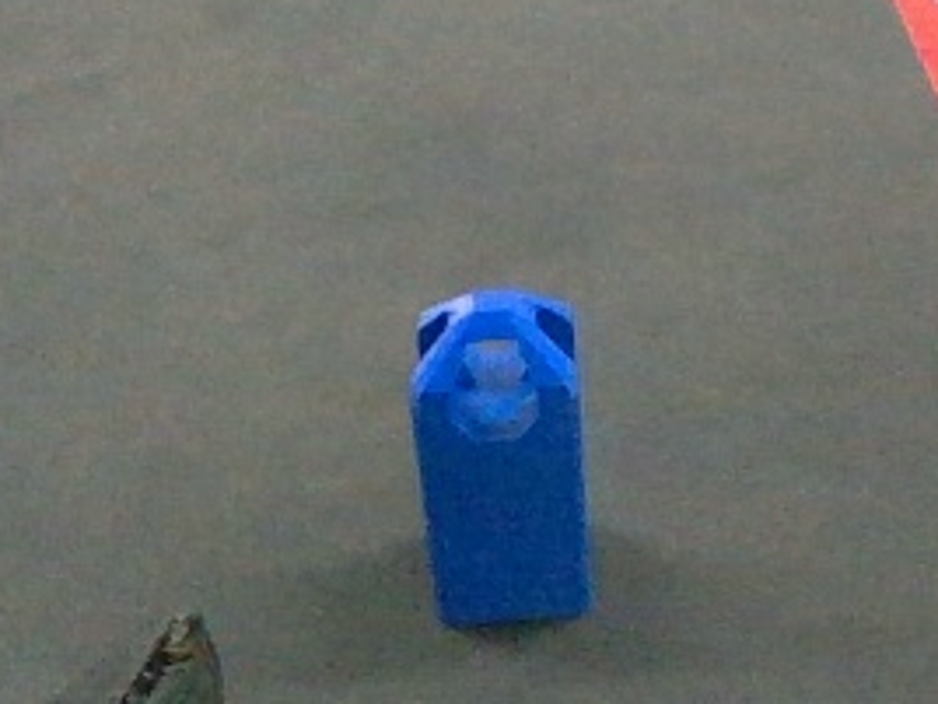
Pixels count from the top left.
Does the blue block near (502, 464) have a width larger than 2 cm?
Yes
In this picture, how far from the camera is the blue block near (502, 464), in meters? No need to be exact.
0.39
